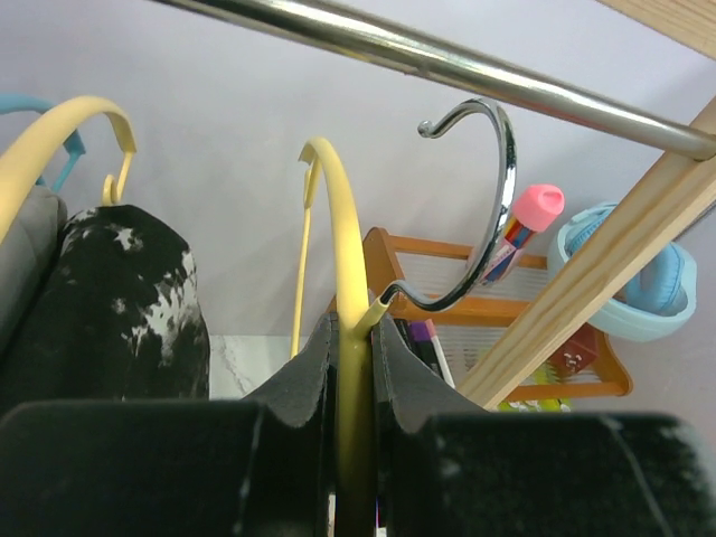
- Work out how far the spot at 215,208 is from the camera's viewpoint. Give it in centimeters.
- 50.4 centimeters.
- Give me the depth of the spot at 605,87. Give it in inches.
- 19.8 inches.
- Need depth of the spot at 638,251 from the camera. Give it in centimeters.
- 19.0 centimeters.
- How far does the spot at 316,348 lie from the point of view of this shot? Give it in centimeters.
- 11.6 centimeters.
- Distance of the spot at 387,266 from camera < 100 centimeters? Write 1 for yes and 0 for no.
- 1
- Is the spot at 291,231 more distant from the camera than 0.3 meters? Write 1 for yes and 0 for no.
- 1
